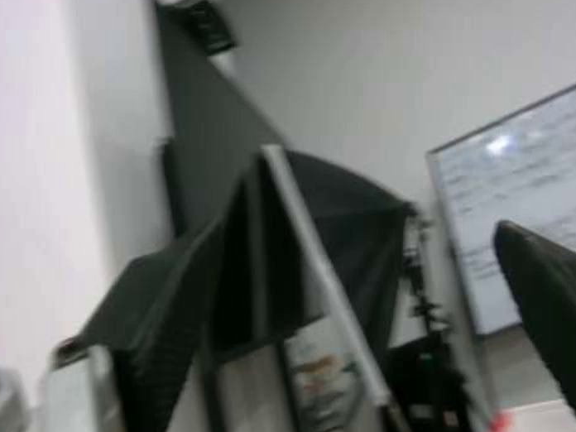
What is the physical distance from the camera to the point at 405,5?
2.72m

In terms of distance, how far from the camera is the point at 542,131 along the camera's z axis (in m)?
2.21

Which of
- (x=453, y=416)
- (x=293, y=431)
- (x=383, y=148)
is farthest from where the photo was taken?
(x=383, y=148)

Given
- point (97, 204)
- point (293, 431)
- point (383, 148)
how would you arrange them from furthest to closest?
point (383, 148) → point (293, 431) → point (97, 204)

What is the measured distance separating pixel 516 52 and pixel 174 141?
2434 mm

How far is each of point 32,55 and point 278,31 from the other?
2.28 m

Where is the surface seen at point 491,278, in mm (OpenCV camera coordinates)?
(1181, 274, 2224)

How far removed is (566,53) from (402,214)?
1.84 metres

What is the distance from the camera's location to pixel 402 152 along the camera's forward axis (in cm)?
263.5

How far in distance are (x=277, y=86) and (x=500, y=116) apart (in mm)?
1544

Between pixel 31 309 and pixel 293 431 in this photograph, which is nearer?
pixel 31 309

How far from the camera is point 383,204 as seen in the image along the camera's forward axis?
1.32 m

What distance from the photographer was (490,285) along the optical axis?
7.288 ft

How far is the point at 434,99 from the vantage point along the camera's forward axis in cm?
259.0

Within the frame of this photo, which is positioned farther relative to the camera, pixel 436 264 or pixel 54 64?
pixel 436 264

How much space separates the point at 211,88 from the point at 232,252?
31.1 centimetres

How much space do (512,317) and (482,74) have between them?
1.17m

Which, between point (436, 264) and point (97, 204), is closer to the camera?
point (97, 204)

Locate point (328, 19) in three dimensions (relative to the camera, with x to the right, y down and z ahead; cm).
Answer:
(29.7, -106.6, 290.6)

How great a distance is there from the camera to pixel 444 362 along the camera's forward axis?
1.87 meters

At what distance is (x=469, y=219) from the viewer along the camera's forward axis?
228.7 cm

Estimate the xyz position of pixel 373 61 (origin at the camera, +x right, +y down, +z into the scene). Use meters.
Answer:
(0.601, -0.804, 2.762)

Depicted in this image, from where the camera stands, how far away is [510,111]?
241.7 centimetres
